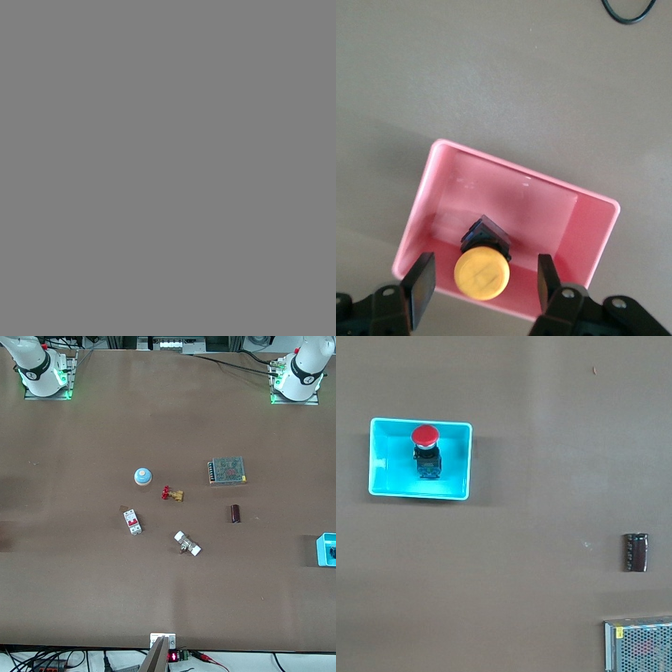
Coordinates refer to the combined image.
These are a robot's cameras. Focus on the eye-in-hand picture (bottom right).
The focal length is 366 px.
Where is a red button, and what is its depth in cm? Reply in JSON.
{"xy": [423, 437], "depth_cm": 50.4}
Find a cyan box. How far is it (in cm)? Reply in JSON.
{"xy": [390, 467], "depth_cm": 58.4}
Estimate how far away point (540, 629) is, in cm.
61.7
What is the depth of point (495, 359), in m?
0.567
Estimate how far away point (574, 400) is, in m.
0.575
